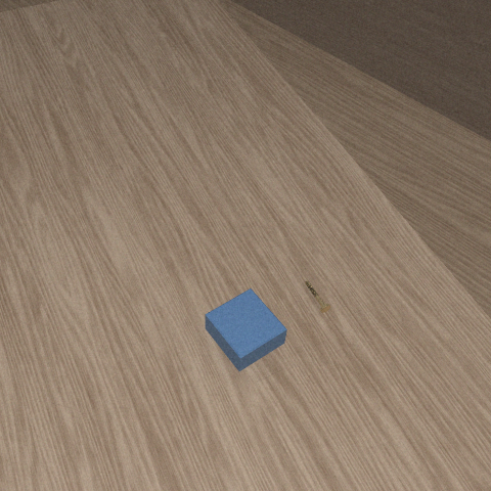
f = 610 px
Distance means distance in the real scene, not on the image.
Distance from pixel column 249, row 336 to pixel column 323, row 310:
2.4 inches
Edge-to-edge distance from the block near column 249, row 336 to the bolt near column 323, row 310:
1.3 inches
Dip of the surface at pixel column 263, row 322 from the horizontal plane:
0 degrees
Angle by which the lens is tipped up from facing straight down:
39 degrees
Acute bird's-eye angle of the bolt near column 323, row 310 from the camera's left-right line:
62 degrees
